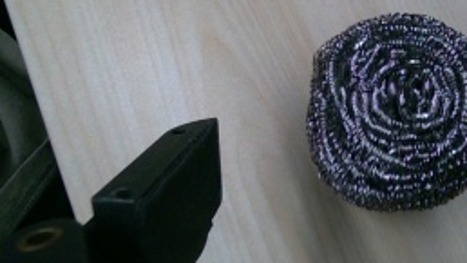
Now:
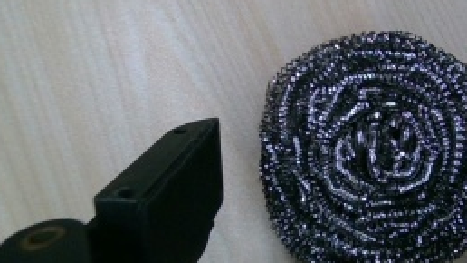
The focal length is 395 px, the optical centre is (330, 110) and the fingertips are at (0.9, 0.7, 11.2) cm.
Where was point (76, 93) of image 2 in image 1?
[143, 76]
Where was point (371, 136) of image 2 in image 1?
[400, 87]
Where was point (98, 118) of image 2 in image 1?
[161, 97]
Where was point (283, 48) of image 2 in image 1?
[316, 38]
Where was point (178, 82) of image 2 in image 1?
[230, 66]
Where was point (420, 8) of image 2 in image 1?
[428, 6]
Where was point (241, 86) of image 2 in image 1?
[282, 68]
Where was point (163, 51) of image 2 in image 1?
[217, 41]
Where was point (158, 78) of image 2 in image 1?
[213, 64]
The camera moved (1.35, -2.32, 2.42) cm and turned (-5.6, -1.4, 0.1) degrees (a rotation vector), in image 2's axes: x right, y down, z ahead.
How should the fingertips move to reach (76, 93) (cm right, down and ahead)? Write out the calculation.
Match in image 1: (143, 76)
Lens distortion: small
Without the rotation = (143, 76) rotated by (5.6, 1.4, -0.1) degrees = (152, 38)
Shift in x = 152 - 76 = 76 px
Pixels from centre = 152 - 330 = -178 px
Depth = (focal length * move right - pixels from centre * move ahead) / shift = (395 * 1.35 - (-178) * 2.42) / 76 = (533.25 - (-430.76)) / 76 = 964.01 / 76 = 12.7 cm
Right of the camera = (x - centre x) * depth / focal length = (76 - 330) * 12.7 / 395 = -8.2 cm
Down from the camera = (y - centre y) * depth / focal length = (93 - 110) * 12.7 / 395 = -0.5 cm
From the fingertips = (right, down, depth) - fingertips = (-8.2, -0.5, 12.7) - (0.9, 0.7, 11.2) = (-9.1, -1.2, 1.5) cm
Between the fingers? no
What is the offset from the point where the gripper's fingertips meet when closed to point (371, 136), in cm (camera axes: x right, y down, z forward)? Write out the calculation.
Match in image 1: (400, 87)
Lens distortion: small
Without the rotation = (400, 87) rotated by (5.6, 1.4, -0.1) degrees = (411, 48)
Shift in y = 48 - 136 = -88 px
Pixels from centre = 48 - 110 = -62 px
Depth = (focal length * move down - pixels from centre * move ahead) / shift = (395 * (-2.32) - (-62) * 2.42) / (-88) = (-916.4 - (-150.04)) / (-88) = -766.36 / (-88) = 8.7 cm
Right of the camera = (x - centre x) * depth / focal length = (371 - 330) * 8.7 / 395 = 0.9 cm
Down from the camera = (y - centre y) * depth / focal length = (136 - 110) * 8.7 / 395 = 0.6 cm
From the fingertips = (right, down, depth) - fingertips = (0.9, 0.6, 8.7) - (0.9, 0.7, 11.2) = (0.0, -0.1, -2.5) cm
Between the fingers? yes
